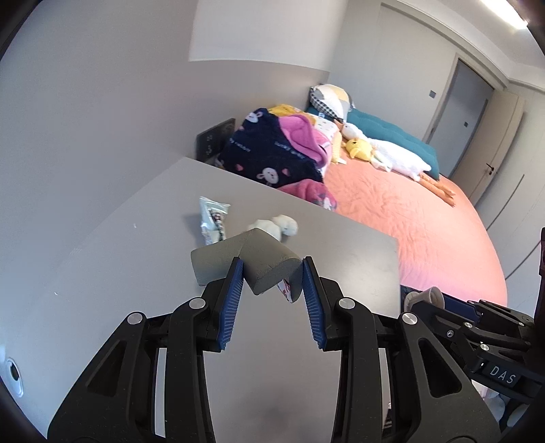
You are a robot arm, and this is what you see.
- Distance from camera: which is greater, the bed at column 425, row 231 or the grey table at column 102, row 272?
= bed
- Distance from camera: which is greater, the dark wall panel at column 214, row 138 or the crumpled foil wrapper at column 213, row 218?
= dark wall panel
- Distance from camera: which is greater, the spot at pixel column 304, row 392 or the spot at pixel column 446, row 262?
= spot at pixel column 446, row 262
- Distance from camera: which is greater, the spot at pixel column 394, row 162 or the spot at pixel column 209, row 320?
= spot at pixel column 394, row 162
- Distance from camera: which is greater, the spot at pixel column 314, row 208 or the spot at pixel column 328, row 196?
= spot at pixel column 328, row 196
- is the spot at pixel column 368, row 54 further away than 4400 mm from cam
= no
- What distance is there between the dark wall panel at column 214, row 138 and the bed at column 425, row 231? Measure in millimetres. Leave out the unit.
= 1092
- The spot at pixel column 446, row 262 to the grey table at column 102, row 272, how far? Measure in millimetres. Leave out the unit.
= 1252
